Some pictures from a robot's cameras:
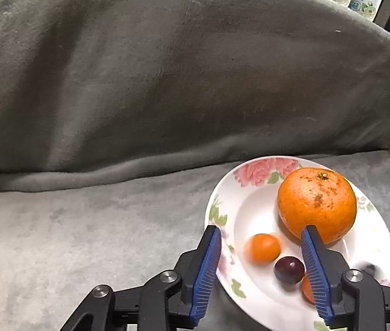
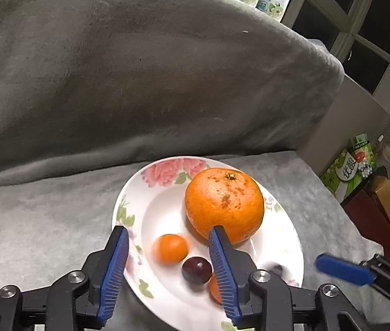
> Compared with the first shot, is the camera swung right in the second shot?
yes
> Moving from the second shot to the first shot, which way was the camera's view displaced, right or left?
left
